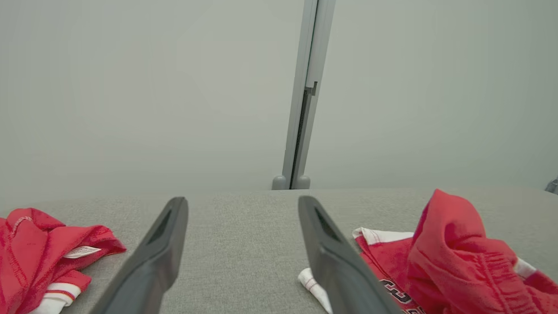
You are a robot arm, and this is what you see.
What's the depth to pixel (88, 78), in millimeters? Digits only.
596
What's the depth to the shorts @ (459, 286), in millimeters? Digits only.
196
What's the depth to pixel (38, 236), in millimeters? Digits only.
227
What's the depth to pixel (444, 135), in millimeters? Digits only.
895
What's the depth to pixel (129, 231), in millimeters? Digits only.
323
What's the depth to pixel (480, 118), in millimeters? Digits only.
899
